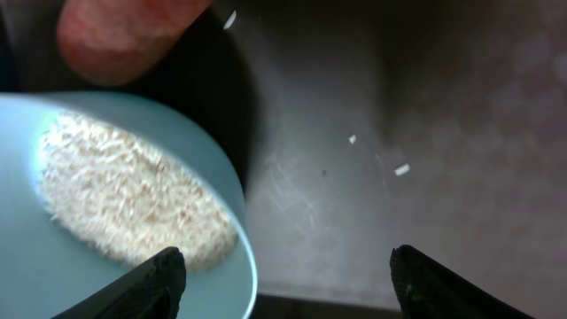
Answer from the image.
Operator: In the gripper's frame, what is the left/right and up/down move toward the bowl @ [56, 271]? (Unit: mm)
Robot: left: 107 millimetres, then down: 34 millimetres
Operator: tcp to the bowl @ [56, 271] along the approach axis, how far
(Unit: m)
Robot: approx. 0.026 metres
